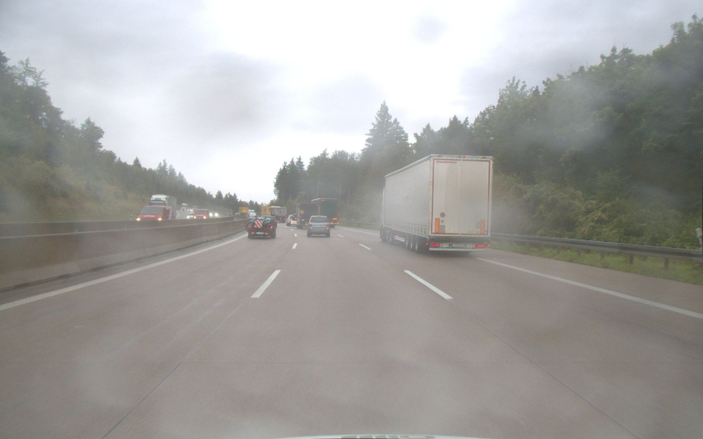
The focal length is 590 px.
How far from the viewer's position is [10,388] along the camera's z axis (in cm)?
536

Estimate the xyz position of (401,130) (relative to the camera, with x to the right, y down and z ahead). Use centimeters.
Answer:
(170, -317, 2289)

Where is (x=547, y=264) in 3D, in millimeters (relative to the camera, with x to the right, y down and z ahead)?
(6552, 1588, 20375)

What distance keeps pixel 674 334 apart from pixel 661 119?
34079 millimetres

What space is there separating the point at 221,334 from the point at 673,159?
41089 mm

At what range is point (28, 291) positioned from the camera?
484 inches

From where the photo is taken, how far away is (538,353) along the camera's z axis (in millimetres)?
6828

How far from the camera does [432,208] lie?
22.9 m

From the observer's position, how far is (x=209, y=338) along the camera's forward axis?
762 centimetres

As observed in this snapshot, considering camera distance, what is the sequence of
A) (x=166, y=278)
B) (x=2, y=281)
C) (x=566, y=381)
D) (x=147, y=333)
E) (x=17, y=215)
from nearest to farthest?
(x=566, y=381) → (x=147, y=333) → (x=2, y=281) → (x=166, y=278) → (x=17, y=215)

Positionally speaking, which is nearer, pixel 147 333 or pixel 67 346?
pixel 67 346

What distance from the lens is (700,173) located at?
36913 millimetres

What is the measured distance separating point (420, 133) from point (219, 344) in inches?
663

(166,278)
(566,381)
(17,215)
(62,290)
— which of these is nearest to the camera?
(566,381)

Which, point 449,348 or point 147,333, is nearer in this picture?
point 449,348

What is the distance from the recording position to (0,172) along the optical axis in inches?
2790

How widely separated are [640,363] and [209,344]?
195 inches

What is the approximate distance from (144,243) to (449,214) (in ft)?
37.5

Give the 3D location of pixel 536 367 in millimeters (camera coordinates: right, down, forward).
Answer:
(1872, 1502, 6157)

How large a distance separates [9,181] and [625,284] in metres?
71.9

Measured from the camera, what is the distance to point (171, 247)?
25188mm

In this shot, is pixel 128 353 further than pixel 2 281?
No

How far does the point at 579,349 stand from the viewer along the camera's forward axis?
7079mm
